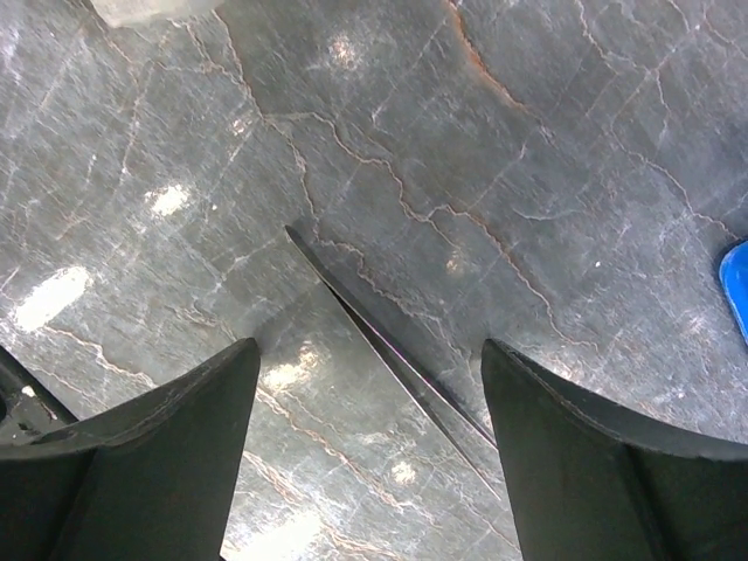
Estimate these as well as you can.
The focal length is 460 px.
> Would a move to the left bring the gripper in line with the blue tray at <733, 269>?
no
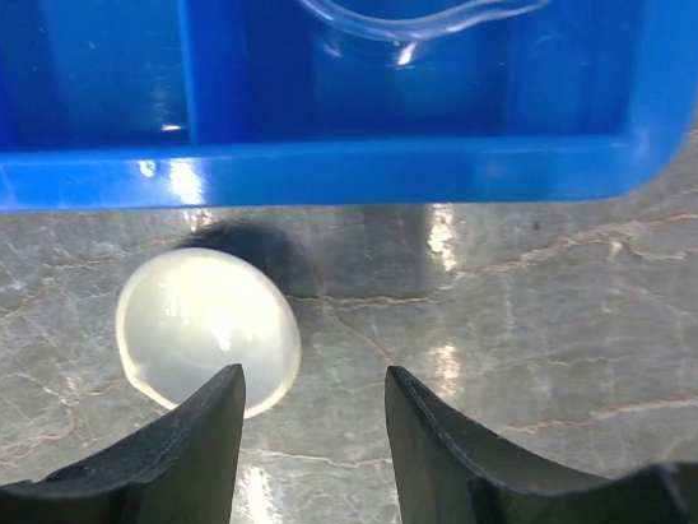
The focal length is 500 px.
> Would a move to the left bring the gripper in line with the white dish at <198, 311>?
yes
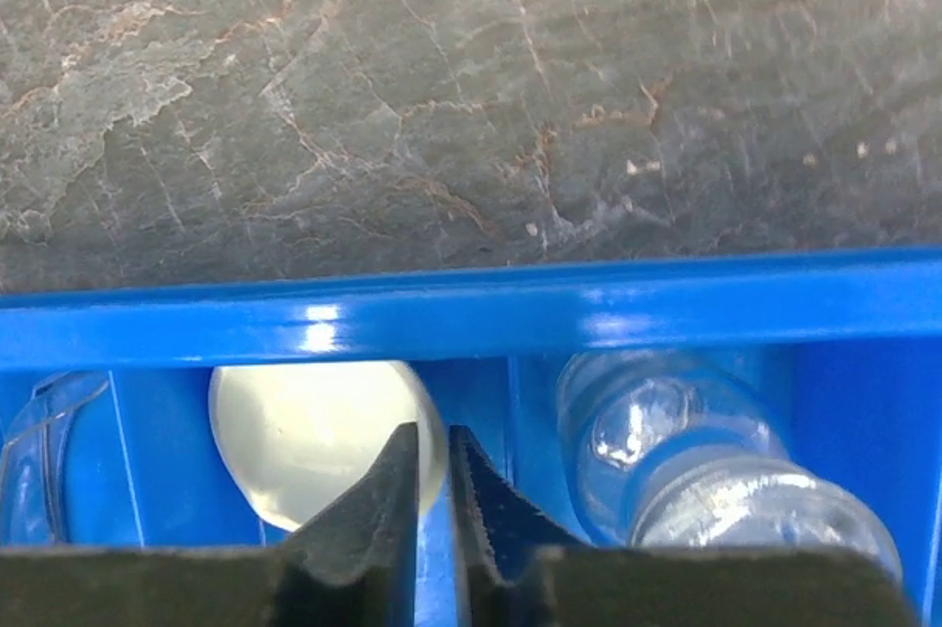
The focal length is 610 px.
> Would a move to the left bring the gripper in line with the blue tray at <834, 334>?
no
